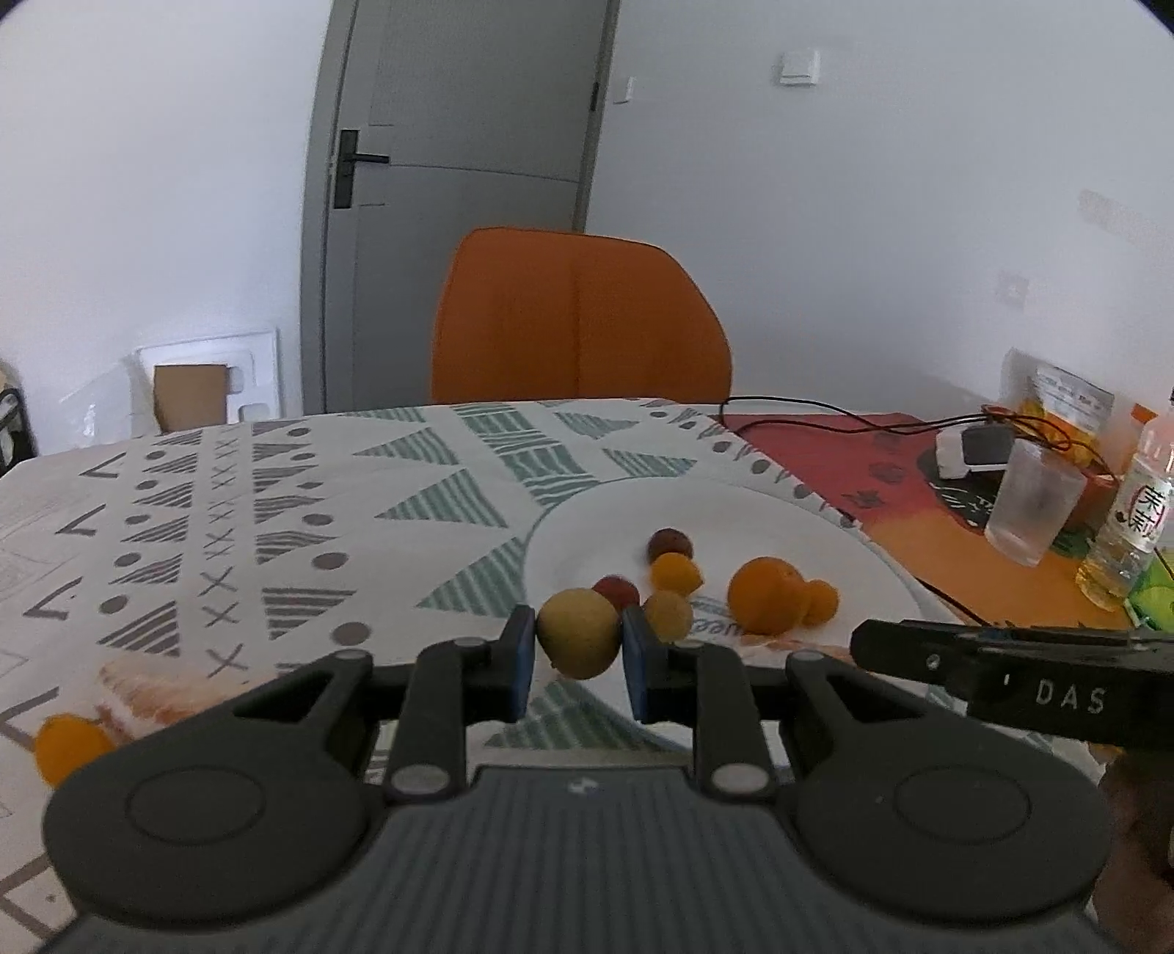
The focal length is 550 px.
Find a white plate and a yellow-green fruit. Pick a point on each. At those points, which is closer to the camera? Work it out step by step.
White plate: pixel (596, 534), depth ≈ 28.5 cm
Yellow-green fruit: pixel (577, 621), depth ≈ 13.4 cm
Depths: 13.4 < 28.5
Closer to the camera: yellow-green fruit
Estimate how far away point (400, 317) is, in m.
1.50
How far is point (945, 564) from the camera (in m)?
0.36
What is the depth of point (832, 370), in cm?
91.8
